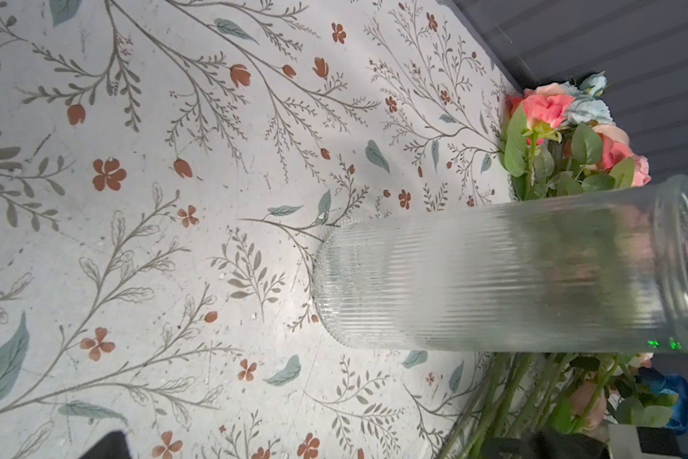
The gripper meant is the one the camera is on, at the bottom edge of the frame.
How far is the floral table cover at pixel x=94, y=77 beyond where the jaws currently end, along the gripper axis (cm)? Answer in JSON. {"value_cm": 16.0}
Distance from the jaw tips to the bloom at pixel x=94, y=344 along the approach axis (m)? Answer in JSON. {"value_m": 0.089}
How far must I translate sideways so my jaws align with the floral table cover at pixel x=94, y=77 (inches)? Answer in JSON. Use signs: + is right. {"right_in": -4.7}
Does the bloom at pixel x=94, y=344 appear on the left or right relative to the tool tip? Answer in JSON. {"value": "left"}
